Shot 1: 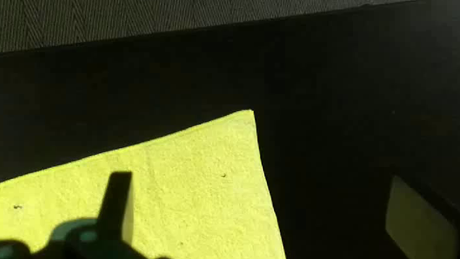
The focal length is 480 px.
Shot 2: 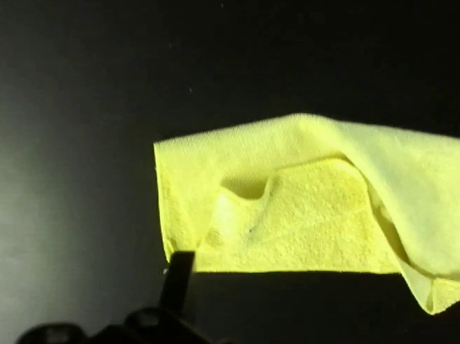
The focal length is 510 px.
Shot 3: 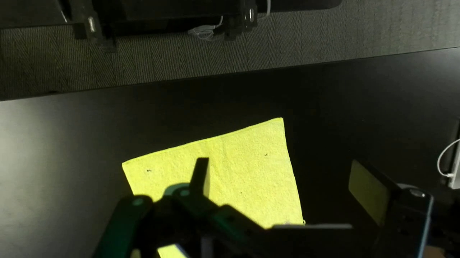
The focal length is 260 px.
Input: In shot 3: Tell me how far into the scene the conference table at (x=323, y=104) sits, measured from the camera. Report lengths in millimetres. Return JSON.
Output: {"estimate_mm": 632}
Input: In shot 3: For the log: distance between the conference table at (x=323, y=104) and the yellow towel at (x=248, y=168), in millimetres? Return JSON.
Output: {"estimate_mm": 238}
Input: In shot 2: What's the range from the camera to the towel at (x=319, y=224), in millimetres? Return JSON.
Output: {"estimate_mm": 479}
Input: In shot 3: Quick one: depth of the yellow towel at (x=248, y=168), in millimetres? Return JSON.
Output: {"estimate_mm": 617}
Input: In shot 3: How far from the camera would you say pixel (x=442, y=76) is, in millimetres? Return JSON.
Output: {"estimate_mm": 708}
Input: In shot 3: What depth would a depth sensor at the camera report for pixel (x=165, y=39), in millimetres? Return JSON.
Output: {"estimate_mm": 1289}
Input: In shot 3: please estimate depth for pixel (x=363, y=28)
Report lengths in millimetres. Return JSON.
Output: {"estimate_mm": 1566}
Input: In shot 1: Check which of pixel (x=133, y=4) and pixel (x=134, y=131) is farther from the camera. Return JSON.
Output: {"estimate": "pixel (x=133, y=4)"}
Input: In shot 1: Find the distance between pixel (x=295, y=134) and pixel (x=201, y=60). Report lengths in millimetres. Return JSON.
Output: {"estimate_mm": 175}
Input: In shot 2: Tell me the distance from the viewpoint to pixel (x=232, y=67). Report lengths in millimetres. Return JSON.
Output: {"estimate_mm": 441}
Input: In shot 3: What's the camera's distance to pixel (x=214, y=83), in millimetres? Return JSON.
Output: {"estimate_mm": 552}
